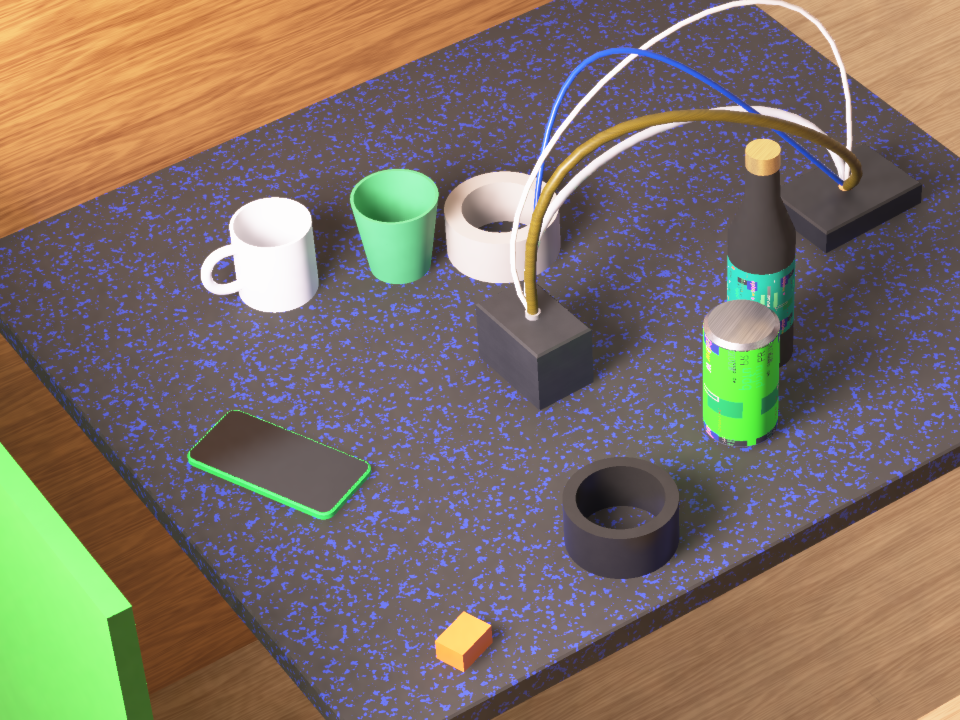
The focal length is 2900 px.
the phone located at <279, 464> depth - 8.4 feet.
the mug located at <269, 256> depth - 8.8 feet.
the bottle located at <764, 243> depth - 8.3 feet.
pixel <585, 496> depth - 8.1 feet.
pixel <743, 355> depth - 8.1 feet.
